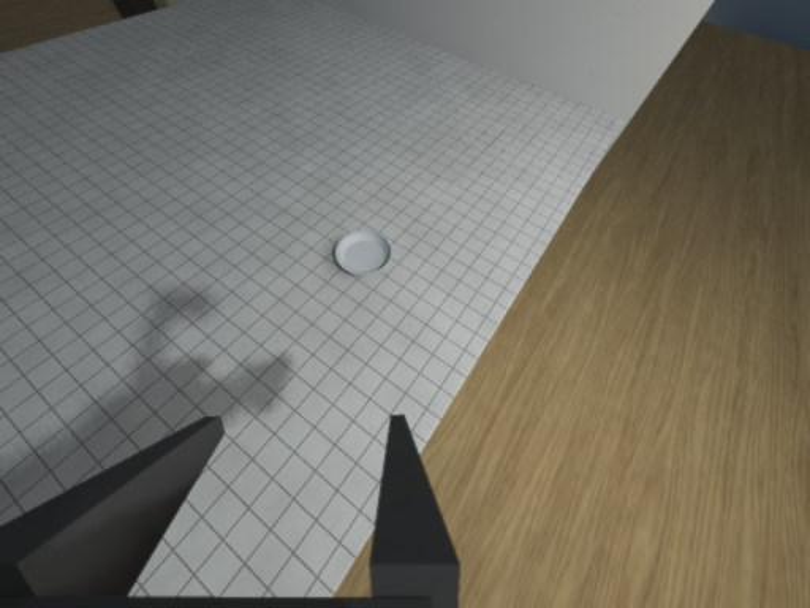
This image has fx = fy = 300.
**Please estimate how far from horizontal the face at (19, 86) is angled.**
0 deg

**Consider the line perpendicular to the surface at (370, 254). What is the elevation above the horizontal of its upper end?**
90 deg

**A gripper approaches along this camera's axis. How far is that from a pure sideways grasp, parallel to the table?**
60 deg

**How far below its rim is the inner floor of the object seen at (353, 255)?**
0.4 in

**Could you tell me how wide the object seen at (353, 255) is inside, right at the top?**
2.8 in

